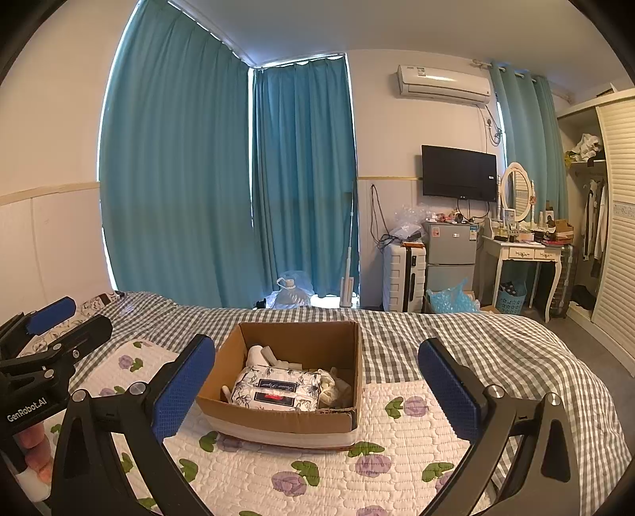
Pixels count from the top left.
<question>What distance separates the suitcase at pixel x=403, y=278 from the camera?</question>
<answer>About 1671 millimeters.</answer>
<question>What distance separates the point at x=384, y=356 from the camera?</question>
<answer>About 453 millimeters.</answer>
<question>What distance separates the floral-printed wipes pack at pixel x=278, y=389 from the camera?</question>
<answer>About 286 millimeters.</answer>
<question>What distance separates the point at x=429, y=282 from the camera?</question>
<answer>About 1649 millimeters.</answer>
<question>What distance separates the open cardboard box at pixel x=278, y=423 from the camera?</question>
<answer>About 246 millimeters.</answer>
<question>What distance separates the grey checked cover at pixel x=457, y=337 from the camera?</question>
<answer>About 480 millimeters.</answer>
